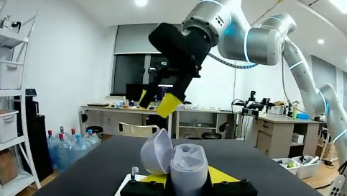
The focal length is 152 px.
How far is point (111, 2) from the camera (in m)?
1.79
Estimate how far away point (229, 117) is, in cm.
267.0
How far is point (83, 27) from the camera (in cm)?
190.5
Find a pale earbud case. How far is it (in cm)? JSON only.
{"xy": [188, 173], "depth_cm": 9.2}
